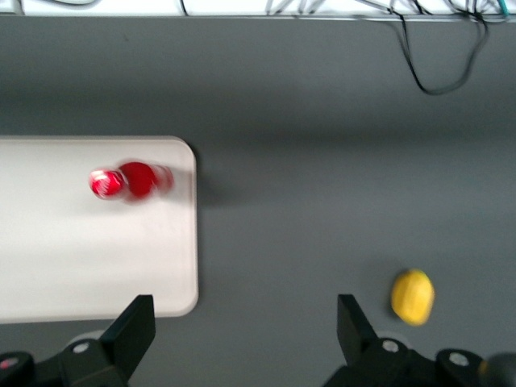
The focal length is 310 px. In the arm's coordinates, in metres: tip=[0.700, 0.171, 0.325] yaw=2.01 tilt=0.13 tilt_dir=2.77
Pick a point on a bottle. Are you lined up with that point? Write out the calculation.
Bottle: at (133, 181)
Spot straight below the gripper: (236, 221)
Gap right in the image: about -0.107 m
Gap up in the image: about 0.062 m
Image right, in the arm's axes = (cos(yaw), sin(yaw)) = (cos(2.01), sin(2.01)) = (-0.425, 0.905)
Image up, in the arm's axes = (-sin(yaw), cos(yaw)) = (-0.905, -0.425)
Move = gap right * image right + gap up * image up = -0.107 * (-0.425, 0.905) + 0.062 * (-0.905, -0.425) = (-0.011, -0.123) m
New position = tip + move = (0.700, 0.171) + (-0.011, -0.123) = (0.689, 0.048) m
Distance to move = sqrt((-0.011)^2 + (-0.123)^2) = 0.123 m
Lined up (within 0.02 m)? 0.123 >= 0.02, so no
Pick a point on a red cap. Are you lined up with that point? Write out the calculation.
Red cap: at (106, 183)
Spot straight below the gripper: (236, 221)
Gap right in the image: about -0.123 m
Gap up in the image: about 0.061 m
Image right, in the arm's axes = (cos(yaw), sin(yaw)) = (cos(2.01), sin(2.01)) = (-0.425, 0.905)
Image up, in the arm's axes = (-sin(yaw), cos(yaw)) = (-0.905, -0.425)
Move = gap right * image right + gap up * image up = -0.123 * (-0.425, 0.905) + 0.061 * (-0.905, -0.425) = (-0.003, -0.137) m
New position = tip + move = (0.700, 0.171) + (-0.003, -0.137) = (0.697, 0.034) m
Distance to move = sqrt((-0.003)^2 + (-0.137)^2) = 0.137 m
Lined up (within 0.02 m)? 0.137 >= 0.02, so no
